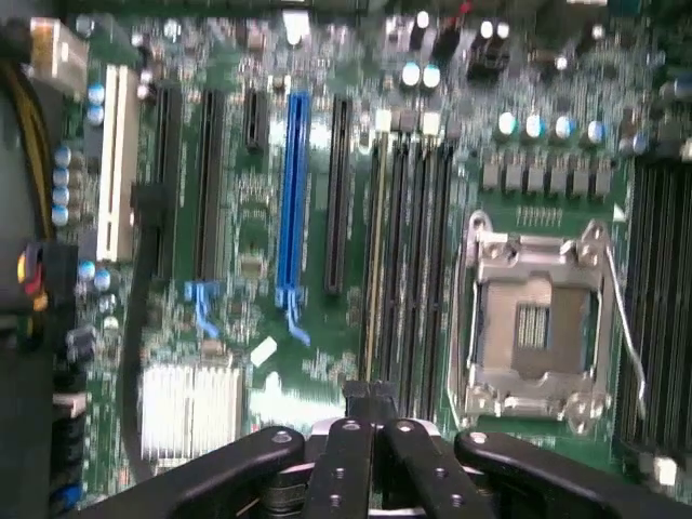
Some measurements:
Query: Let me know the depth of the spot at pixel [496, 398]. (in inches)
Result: About 7.9 inches.
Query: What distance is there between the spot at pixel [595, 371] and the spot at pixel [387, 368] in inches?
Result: About 3.9 inches.
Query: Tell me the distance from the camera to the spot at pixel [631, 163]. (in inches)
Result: About 8.0 inches.
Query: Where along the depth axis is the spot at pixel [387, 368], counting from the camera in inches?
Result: About 8.0 inches.
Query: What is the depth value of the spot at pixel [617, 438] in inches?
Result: About 8.0 inches.
